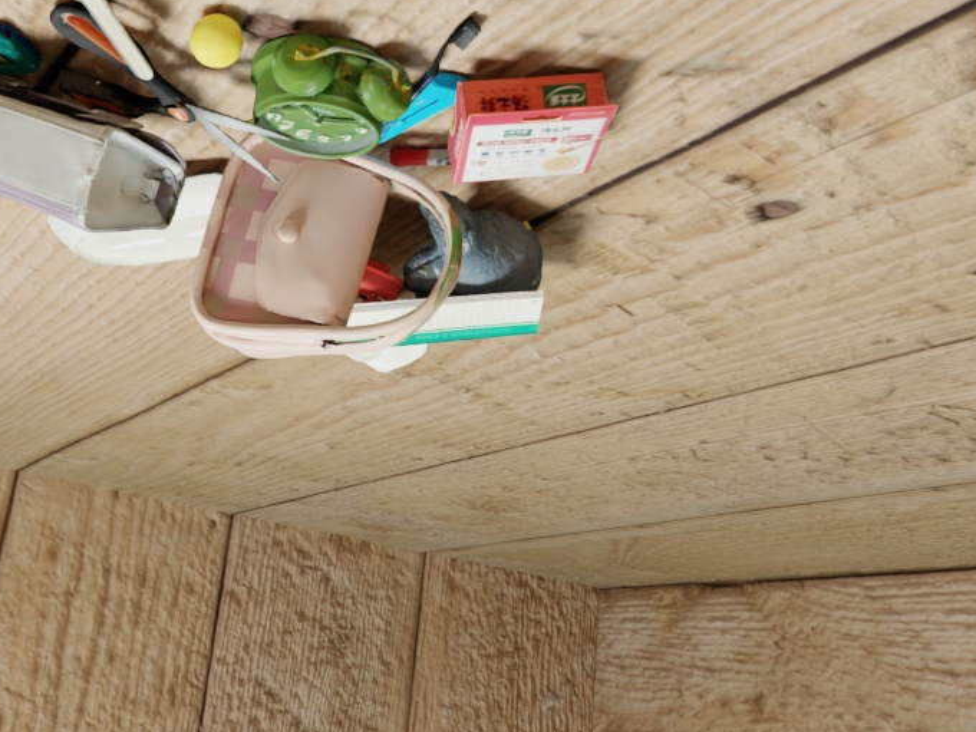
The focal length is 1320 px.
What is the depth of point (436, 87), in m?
1.01
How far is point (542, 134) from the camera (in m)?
1.00
